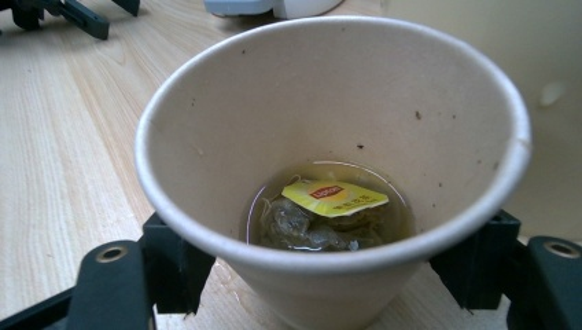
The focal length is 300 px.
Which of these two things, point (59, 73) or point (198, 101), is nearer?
point (198, 101)

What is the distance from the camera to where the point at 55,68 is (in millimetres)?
285

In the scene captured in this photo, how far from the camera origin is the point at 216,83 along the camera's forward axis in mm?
85

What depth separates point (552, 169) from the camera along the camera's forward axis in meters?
0.10

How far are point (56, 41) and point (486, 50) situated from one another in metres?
0.41

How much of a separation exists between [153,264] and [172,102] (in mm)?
39

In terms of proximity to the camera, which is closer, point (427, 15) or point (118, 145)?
point (427, 15)

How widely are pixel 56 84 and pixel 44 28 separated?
16.5 cm

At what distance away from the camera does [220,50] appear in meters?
0.08

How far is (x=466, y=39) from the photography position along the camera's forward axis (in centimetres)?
7.5

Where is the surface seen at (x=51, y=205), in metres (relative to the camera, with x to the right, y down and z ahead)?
(-0.134, 0.022, 0.166)

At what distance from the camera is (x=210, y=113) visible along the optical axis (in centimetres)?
8.5

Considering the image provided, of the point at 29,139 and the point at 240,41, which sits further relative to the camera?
the point at 29,139

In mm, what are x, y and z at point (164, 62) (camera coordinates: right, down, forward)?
(-113, -92, 266)

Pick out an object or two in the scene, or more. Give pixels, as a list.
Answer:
- paper cup (330, 171)

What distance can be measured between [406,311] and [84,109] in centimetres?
25.5

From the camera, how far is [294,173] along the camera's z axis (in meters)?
0.12

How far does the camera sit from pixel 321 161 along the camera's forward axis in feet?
0.39
